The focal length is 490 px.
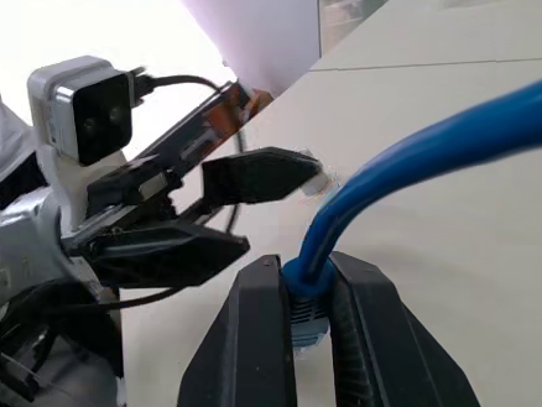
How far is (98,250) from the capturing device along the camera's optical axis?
219mm

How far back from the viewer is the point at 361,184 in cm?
6.6

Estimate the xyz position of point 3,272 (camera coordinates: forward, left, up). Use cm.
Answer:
(27.3, 15.5, -4.0)

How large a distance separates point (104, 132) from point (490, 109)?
0.651 feet

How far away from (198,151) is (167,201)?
4.5 cm

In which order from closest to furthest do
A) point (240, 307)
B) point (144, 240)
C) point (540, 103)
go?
point (540, 103) → point (240, 307) → point (144, 240)

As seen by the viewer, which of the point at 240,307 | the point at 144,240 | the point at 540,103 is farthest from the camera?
the point at 144,240

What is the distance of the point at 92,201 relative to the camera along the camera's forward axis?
0.767 feet

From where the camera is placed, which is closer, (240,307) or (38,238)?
(240,307)

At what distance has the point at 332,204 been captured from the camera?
0.07 m

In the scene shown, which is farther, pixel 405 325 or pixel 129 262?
pixel 129 262

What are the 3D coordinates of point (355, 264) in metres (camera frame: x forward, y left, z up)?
(0.089, -0.015, -0.011)

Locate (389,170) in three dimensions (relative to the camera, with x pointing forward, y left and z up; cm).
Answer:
(6.4, -1.5, 0.4)

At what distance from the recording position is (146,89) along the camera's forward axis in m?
0.24

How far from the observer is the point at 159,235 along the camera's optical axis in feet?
0.68

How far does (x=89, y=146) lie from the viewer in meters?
0.22

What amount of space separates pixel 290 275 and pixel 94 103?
16.4 centimetres

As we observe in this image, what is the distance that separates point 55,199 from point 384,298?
220 millimetres

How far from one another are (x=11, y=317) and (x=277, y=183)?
0.670ft

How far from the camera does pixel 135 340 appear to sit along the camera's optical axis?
39.4cm

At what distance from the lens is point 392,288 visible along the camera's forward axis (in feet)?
0.26

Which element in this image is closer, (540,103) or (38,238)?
(540,103)

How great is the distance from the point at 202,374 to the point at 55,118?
18.0 centimetres
